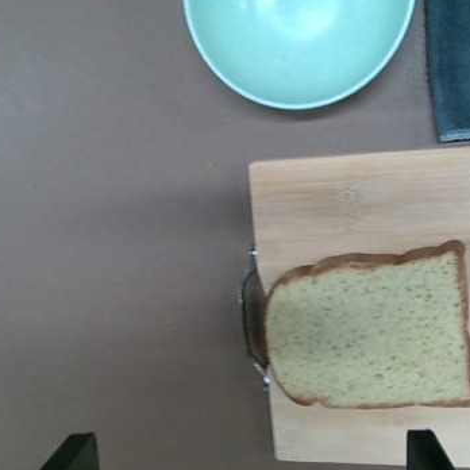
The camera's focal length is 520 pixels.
For a straight-on approach to the mint-green bowl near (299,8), what lateral and vertical repositioning does the gripper need first in cm? Answer in a sentence.
It needs 2.0 cm to the right and 19.3 cm up.
How far sideways must you move the gripper to be aligned with the bread near (363,330) in cm? Tell me briefly.
Best guess: 6.5 cm to the right.
